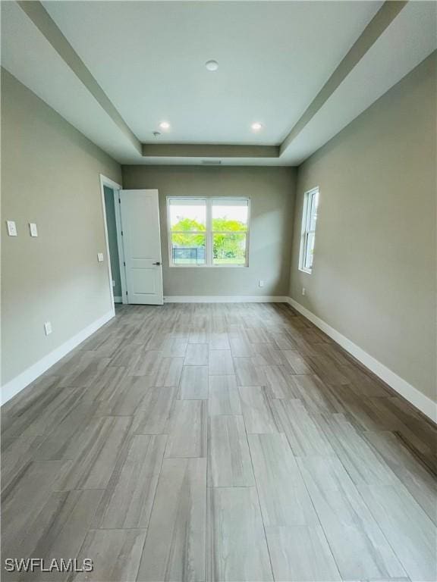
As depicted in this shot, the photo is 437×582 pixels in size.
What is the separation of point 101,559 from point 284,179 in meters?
5.12

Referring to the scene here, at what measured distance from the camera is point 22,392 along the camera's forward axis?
194 cm

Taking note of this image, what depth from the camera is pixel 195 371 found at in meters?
2.26

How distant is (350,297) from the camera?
2678mm

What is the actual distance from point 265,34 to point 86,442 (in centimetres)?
326

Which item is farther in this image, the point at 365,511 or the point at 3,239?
the point at 3,239

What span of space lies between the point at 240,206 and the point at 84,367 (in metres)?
3.84

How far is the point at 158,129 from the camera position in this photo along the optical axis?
320cm

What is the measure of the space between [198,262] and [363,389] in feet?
11.6

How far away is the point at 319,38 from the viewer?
1.73 meters

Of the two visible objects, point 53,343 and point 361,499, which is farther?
point 53,343

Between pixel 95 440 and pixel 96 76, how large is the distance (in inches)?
126

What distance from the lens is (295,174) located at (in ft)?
14.3

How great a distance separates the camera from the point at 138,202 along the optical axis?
4.14 metres

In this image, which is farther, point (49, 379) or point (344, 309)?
point (344, 309)

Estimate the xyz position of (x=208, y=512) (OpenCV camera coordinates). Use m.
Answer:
(-0.05, 1.09, 1.07)

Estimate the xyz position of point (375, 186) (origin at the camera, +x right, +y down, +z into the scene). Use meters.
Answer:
(1.62, -1.07, 2.25)

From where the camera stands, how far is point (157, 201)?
4.12m

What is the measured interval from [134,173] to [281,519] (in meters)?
5.05

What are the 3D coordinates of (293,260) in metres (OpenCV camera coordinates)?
(1.56, -0.64, 4.53)

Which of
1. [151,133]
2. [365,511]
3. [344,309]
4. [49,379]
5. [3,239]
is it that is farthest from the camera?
[151,133]

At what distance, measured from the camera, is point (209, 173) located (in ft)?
14.0

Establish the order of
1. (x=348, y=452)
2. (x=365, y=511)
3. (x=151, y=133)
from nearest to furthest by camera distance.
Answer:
(x=365, y=511) < (x=348, y=452) < (x=151, y=133)
